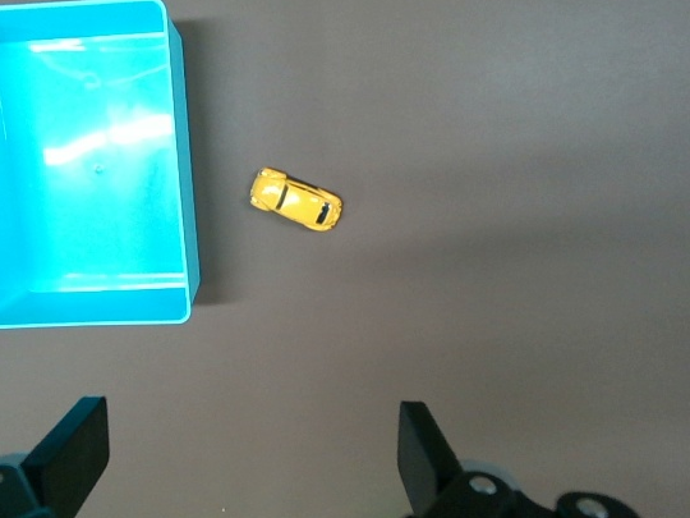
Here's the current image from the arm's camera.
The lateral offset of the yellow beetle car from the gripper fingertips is 0.3 cm right.
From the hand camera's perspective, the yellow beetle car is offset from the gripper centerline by 8.3 cm up.
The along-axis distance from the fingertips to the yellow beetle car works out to 40.6 cm.
